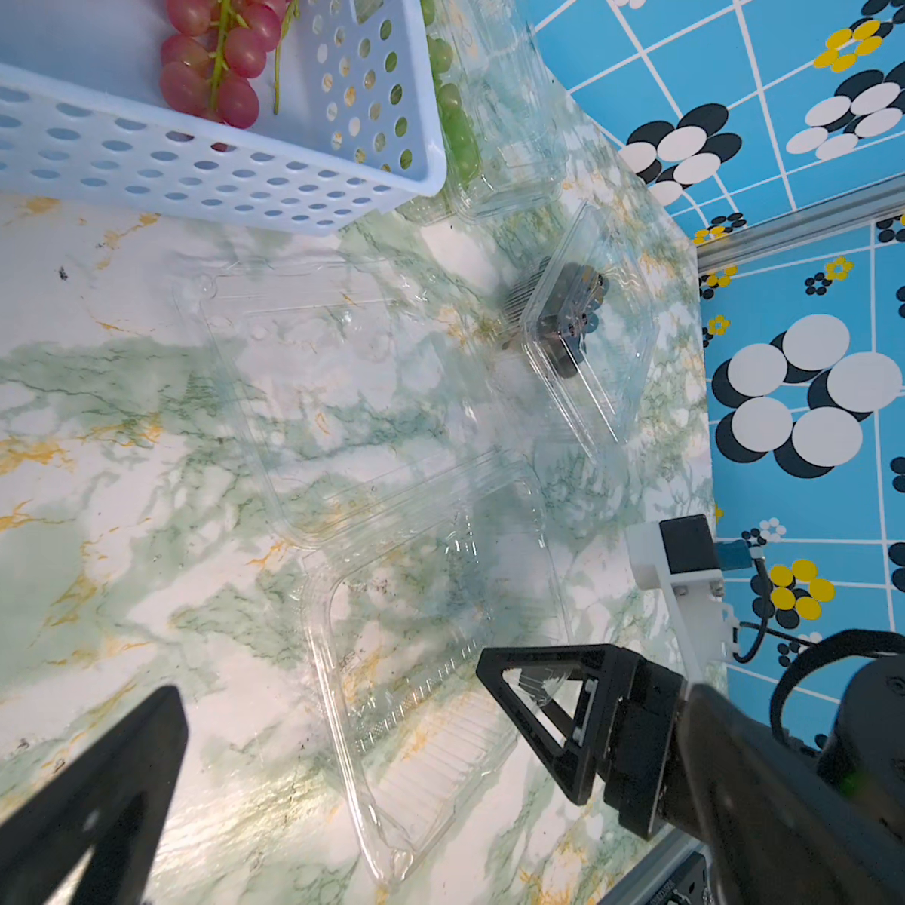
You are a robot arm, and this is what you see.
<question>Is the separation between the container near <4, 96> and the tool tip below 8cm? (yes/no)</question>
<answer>No</answer>
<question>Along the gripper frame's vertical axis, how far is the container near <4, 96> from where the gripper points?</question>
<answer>Up by 10.0cm</answer>
